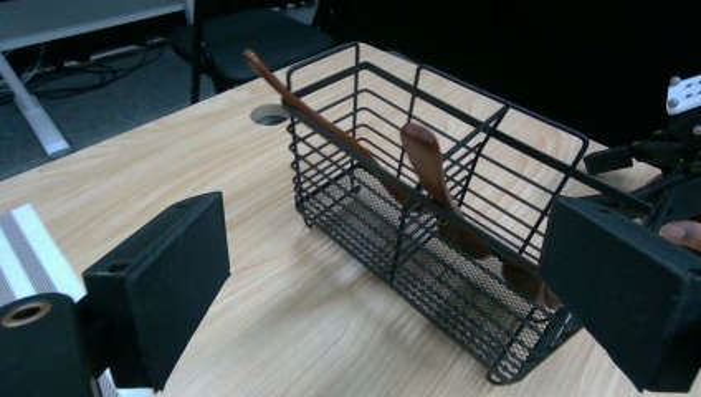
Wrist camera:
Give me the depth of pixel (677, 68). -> roughly 38 in
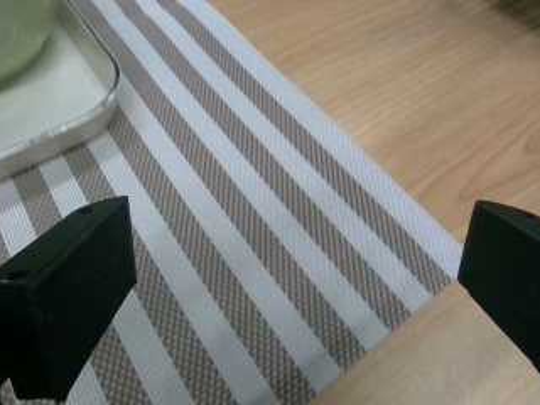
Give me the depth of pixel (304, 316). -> roughly 5 in
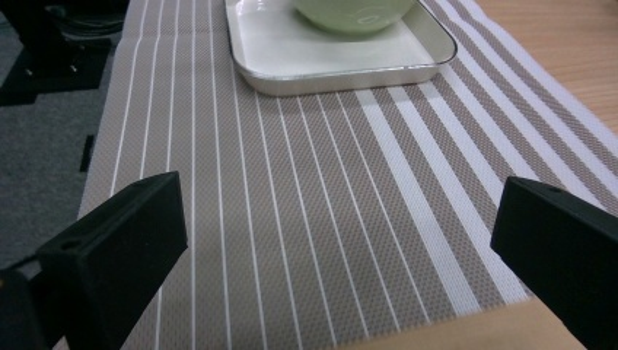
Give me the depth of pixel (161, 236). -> roughly 3 in
